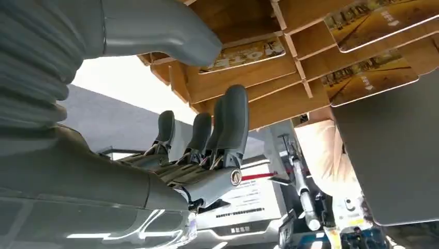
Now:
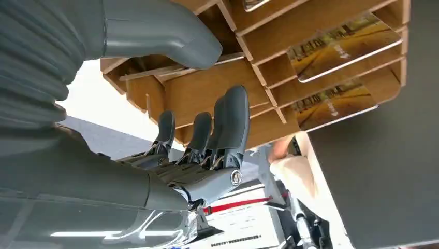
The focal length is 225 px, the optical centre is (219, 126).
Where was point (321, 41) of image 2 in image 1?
[365, 7]
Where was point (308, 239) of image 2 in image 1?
[311, 212]
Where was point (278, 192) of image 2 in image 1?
[283, 168]
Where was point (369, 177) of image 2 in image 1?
[395, 153]
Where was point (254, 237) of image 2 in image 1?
[258, 209]
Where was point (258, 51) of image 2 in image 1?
[293, 18]
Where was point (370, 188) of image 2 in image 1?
[395, 164]
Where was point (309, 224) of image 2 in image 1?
[313, 199]
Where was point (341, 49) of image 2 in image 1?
[390, 16]
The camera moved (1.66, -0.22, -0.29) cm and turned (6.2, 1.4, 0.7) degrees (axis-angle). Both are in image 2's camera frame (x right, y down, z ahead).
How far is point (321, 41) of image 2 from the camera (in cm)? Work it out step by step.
Same point in image 1: (365, 7)
Lens distortion: small
With the camera's turn undone = (365, 7) rotated by (-6.2, -1.4, -0.7) degrees = (349, 36)
Shift in x = 349 - 321 = 28 px
Pixels from centre = 349 - 219 = 130 px
Depth = (focal length * move right - pixels from centre * move ahead) / shift = (225 * 1.66 - 130 * (-0.29)) / 28 = (373.5 - (-37.7)) / 28 = 411.2 / 28 = 14.7 cm
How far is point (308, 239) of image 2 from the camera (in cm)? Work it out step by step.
Same point in image 1: (311, 212)
Lens distortion: small
With the camera's turn undone = (311, 212) rotated by (-6.2, -1.4, -0.7) degrees = (310, 239)
Shift in x = 310 - 308 = 2 px, too small to triangulate
Estimated depth ≈ 176.5 cm
